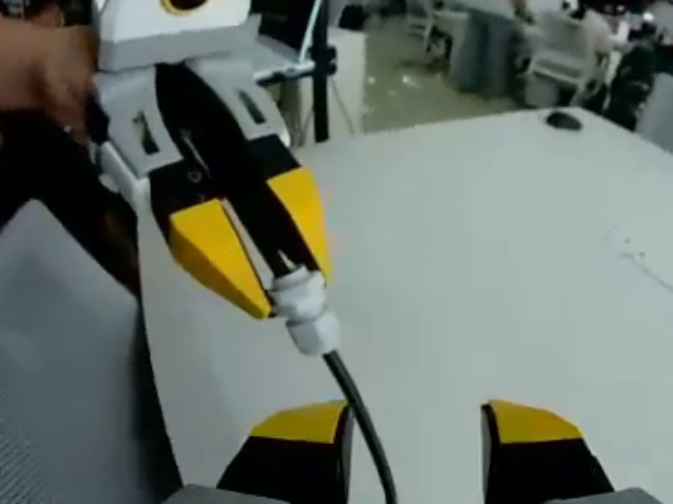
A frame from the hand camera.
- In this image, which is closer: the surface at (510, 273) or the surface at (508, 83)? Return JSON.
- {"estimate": "surface at (510, 273)"}
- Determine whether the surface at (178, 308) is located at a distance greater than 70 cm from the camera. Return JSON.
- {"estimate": false}
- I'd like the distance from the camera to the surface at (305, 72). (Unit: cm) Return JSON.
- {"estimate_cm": 60.2}
